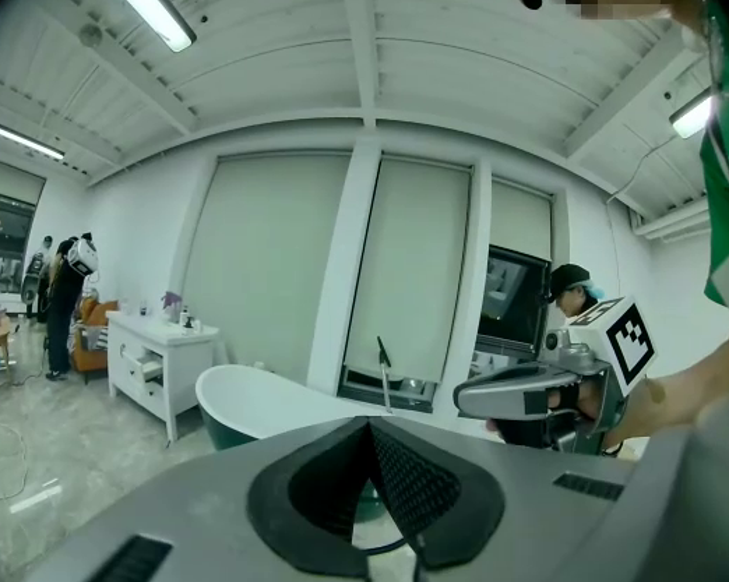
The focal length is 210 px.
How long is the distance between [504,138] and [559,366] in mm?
1968

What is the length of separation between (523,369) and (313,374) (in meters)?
1.451

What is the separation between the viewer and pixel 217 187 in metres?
1.906

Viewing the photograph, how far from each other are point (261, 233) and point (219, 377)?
1.257 meters

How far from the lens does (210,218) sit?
6.114 feet

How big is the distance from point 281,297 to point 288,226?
619 mm

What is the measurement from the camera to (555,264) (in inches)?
58.88

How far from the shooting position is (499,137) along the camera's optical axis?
1337mm

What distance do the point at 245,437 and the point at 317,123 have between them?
2346 millimetres

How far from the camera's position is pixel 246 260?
1758 mm

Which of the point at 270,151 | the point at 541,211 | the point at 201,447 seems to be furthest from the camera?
the point at 270,151

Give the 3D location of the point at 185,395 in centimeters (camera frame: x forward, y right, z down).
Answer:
(118.6, -135.9, 75.2)

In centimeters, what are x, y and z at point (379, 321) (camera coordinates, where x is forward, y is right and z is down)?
(161.5, 11.4, 23.7)

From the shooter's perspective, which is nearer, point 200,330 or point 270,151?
point 200,330

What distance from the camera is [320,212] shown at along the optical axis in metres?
1.745

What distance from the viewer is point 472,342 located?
1347 mm

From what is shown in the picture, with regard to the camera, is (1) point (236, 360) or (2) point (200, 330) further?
(1) point (236, 360)

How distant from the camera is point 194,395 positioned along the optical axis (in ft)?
4.221

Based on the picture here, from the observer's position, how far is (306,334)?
1.629 meters

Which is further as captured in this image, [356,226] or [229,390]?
[356,226]

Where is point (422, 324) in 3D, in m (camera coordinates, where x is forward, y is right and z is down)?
(1.580, 0.447, 0.254)

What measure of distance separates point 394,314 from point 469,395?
1.456 m

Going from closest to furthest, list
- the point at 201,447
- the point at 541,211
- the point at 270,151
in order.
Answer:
the point at 201,447 < the point at 541,211 < the point at 270,151
